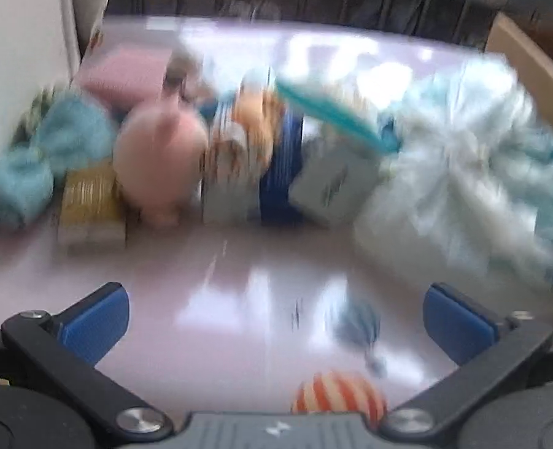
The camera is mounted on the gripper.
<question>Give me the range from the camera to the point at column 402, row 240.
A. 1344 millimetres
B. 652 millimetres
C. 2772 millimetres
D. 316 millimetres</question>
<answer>D</answer>
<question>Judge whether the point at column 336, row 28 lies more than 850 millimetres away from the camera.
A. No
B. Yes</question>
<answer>B</answer>
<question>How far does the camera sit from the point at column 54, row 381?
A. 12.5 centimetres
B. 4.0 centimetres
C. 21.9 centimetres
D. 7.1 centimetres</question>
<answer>D</answer>
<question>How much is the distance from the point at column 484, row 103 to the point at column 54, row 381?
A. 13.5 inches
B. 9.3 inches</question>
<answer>A</answer>
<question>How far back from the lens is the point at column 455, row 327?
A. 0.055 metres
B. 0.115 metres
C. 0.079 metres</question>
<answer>B</answer>
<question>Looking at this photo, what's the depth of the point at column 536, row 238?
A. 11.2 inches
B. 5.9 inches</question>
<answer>A</answer>
